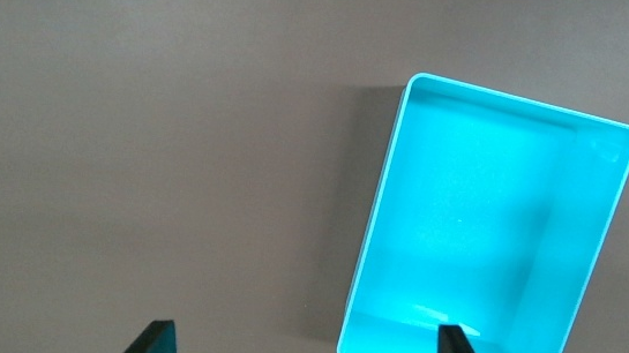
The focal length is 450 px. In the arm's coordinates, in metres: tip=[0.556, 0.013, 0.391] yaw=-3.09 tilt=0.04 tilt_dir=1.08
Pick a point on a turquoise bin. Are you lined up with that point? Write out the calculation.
Turquoise bin: at (500, 187)
Going straight down, the gripper lands at: (334, 171)
Gap right in the picture ≈ 0.207 m
Gap up in the picture ≈ -0.022 m
Picture right, in the arm's axes = (cos(yaw), sin(yaw)) = (cos(-3.09), sin(-3.09)) = (-0.999, -0.052)
Picture up, in the arm's axes = (-sin(yaw), cos(yaw)) = (0.052, -0.999)
Move = gap right × picture right + gap up × picture up = 0.207 × (-0.999, -0.052) + (-0.022) × (0.052, -0.999) = (-0.208, 0.011) m
New position = tip + move = (0.556, 0.013) + (-0.208, 0.011) = (0.348, 0.024) m
Distance to move = √((-0.208)² + 0.011²) = 0.208 m
Lined up (within 0.02 m)? 0.208 ≥ 0.02, so no
